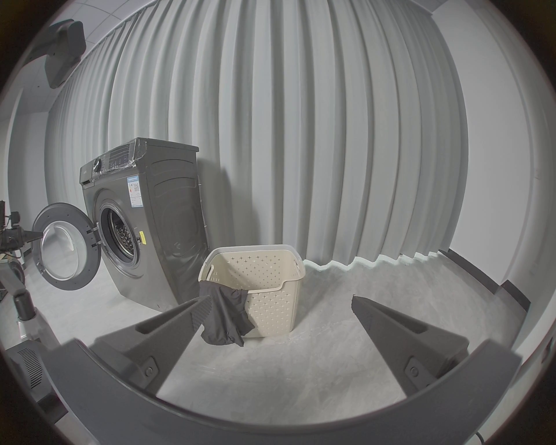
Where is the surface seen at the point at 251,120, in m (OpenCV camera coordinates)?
(-0.173, -0.636, 0.830)

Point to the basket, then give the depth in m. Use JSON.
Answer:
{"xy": [254, 280], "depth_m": 0.743}

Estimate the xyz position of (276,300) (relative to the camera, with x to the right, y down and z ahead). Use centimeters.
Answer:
(-0.7, 28.0, 49.7)

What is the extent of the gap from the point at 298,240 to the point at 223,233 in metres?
0.54

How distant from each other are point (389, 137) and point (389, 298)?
101.9cm

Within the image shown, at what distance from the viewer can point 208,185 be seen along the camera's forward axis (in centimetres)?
91.0

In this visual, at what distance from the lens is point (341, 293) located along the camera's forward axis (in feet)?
2.71

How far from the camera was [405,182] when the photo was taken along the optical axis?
0.85 m

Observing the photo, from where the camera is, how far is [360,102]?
2.280 feet

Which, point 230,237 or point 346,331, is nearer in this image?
point 346,331

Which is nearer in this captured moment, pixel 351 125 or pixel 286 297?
pixel 286 297

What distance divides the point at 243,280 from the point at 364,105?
4.018ft

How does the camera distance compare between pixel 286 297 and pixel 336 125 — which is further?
pixel 336 125

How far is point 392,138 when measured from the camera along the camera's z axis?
75.2 centimetres

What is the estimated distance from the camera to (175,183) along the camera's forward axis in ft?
1.88

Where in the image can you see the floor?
(255,382)

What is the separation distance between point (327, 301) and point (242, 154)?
1008 mm

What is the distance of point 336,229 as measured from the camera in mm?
1013

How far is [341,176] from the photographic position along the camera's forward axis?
89.4 cm
